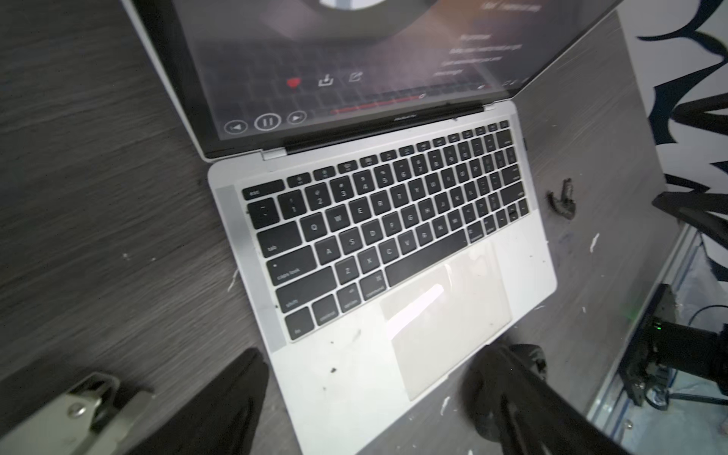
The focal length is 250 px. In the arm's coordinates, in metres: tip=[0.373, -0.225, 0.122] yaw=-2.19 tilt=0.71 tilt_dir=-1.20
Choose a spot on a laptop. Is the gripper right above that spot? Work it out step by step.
Laptop: pixel (345, 106)
Going straight down, the gripper lands at: (314, 309)
Offset right in the image: about 0.008 m
Offset up in the image: about 0.125 m
Image right, in the arm's axes = (cos(yaw), sin(yaw)) = (cos(-2.19), sin(-2.19)) = (-0.580, -0.814)
Image up, in the arm's axes = (-sin(yaw), cos(yaw)) = (0.814, -0.580)
Move = offset right * image right + offset up * image up = 0.008 * (-0.580, -0.814) + 0.125 * (0.814, -0.580) = (0.097, -0.079) m
Goal = tip + move = (0.373, -0.225) + (0.097, -0.079) = (0.470, -0.304) m
Distance to move = sqrt(0.097^2 + (-0.079)^2) = 0.125 m
Lined up (within 0.02 m)? 0.125 >= 0.02, so no
